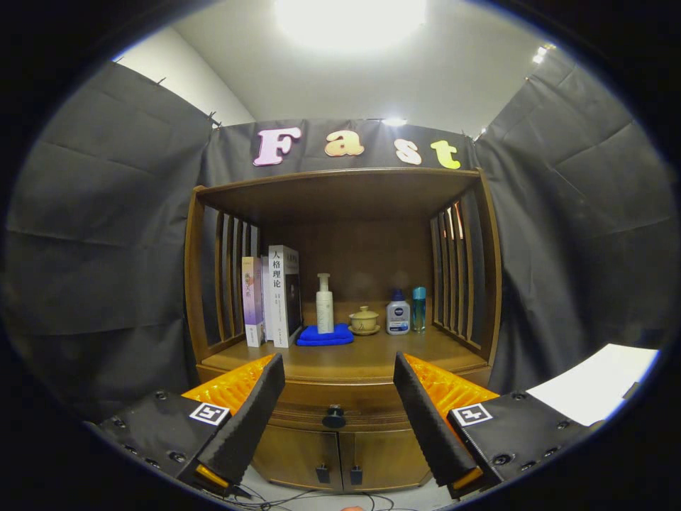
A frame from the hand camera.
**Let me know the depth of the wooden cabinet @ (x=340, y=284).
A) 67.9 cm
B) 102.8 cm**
A

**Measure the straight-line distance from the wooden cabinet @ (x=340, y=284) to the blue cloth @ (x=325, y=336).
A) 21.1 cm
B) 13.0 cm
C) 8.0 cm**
A

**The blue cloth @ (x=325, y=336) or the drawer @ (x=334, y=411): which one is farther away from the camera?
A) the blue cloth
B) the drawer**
A

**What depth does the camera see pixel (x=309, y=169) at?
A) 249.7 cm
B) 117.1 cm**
B

